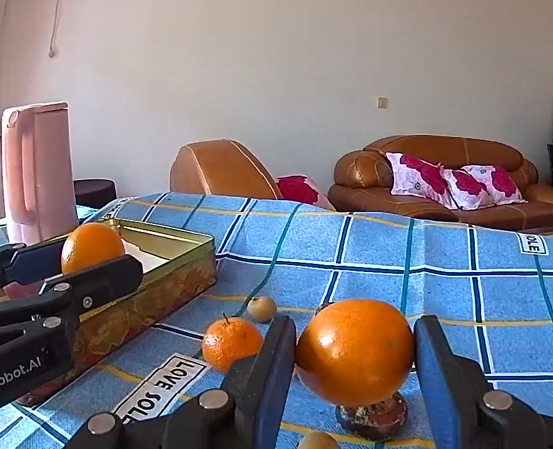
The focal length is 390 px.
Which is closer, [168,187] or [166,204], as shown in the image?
[166,204]

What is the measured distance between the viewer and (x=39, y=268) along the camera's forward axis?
0.583ft

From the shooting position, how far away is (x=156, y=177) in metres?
2.579

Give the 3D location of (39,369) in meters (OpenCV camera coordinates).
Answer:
(-0.083, 0.047, 0.106)

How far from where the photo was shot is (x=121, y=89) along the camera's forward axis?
7.742 feet

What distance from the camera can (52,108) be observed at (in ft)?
1.678

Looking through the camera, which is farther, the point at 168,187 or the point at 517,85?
the point at 517,85

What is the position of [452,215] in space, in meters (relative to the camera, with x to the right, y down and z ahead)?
(1.087, -0.058, 2.209)

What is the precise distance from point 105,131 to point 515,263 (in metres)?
2.587

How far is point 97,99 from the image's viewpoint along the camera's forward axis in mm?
2328

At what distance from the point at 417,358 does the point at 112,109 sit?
268.8cm

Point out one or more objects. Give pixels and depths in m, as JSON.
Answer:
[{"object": "small tangerine", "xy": [232, 342], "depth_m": 0.270}]

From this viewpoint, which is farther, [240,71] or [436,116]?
[436,116]

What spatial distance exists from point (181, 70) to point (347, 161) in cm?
136.9

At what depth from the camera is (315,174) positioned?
2.880 m

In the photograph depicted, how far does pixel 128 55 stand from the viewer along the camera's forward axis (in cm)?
230.7

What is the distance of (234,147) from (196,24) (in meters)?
1.342

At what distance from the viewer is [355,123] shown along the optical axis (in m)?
2.870
